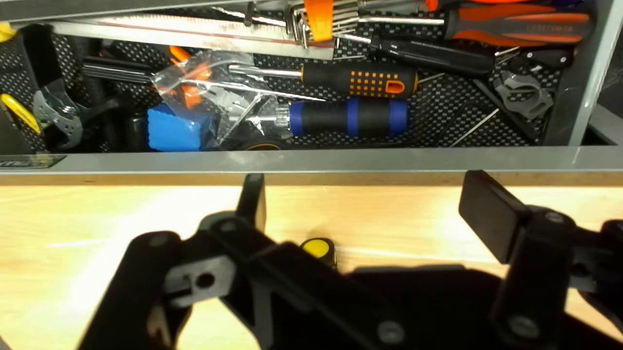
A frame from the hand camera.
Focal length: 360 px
> Looking at the handle located at (360, 117), how wide is it, in millimetres? Leave out the unit.
38
> How much length does the handle located at (360, 117) have, in millimetres? Leave out the unit.
130
> the depth at the screwdriver located at (368, 79), in millimetres? Leave out the unit.
377
